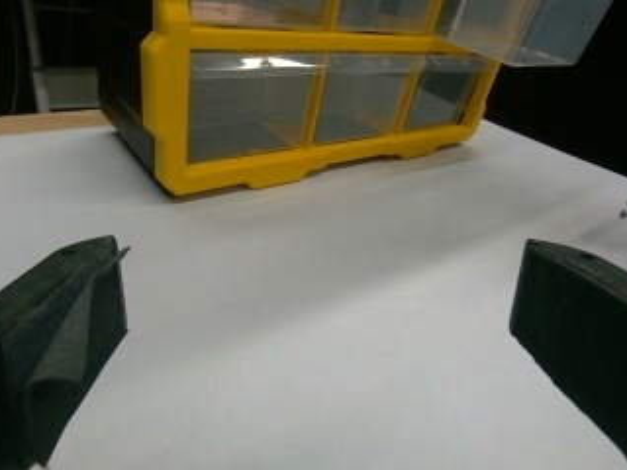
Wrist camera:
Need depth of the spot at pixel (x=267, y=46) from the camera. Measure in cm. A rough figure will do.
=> around 29 cm
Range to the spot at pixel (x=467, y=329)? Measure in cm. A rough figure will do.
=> around 26 cm
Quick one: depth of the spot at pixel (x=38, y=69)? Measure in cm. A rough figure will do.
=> around 135 cm
